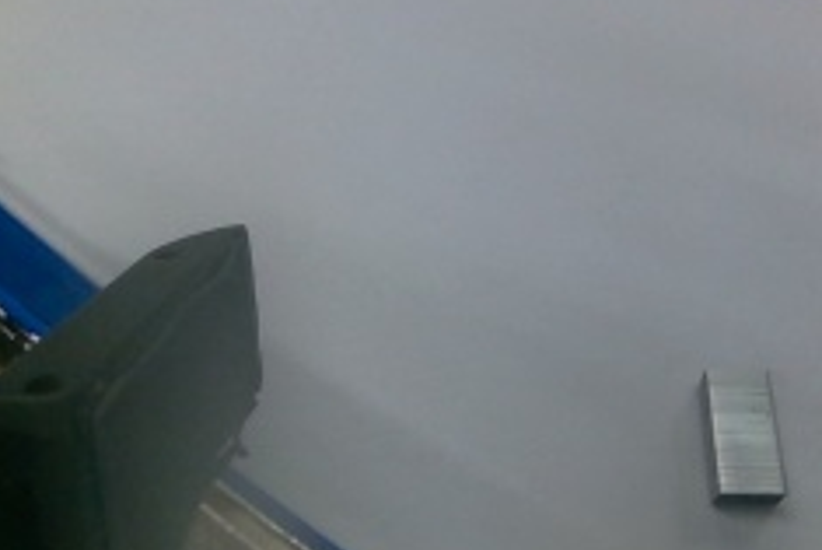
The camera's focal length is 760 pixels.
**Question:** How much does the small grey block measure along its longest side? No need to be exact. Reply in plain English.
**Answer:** Around 1 inch, longest side.

